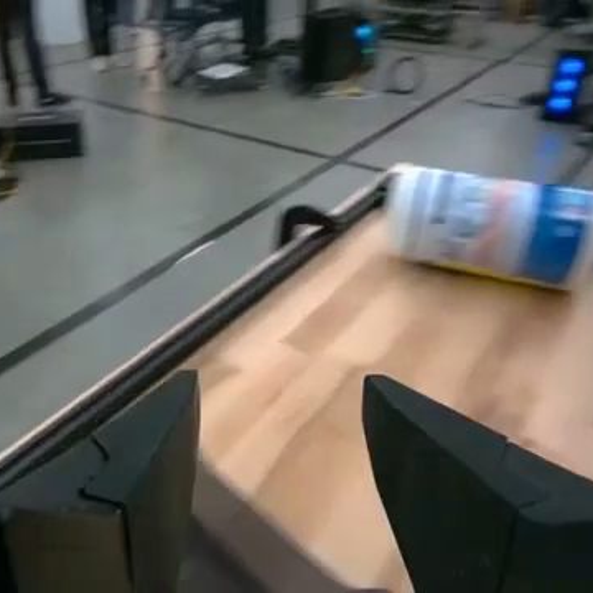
How wide is the blue label seen at (564, 211), for grasping purposes (m)?
Answer:
0.047
How long would the blue label seen at (564, 211) be if I held it up to a ruler (m)?
Answer:
0.097
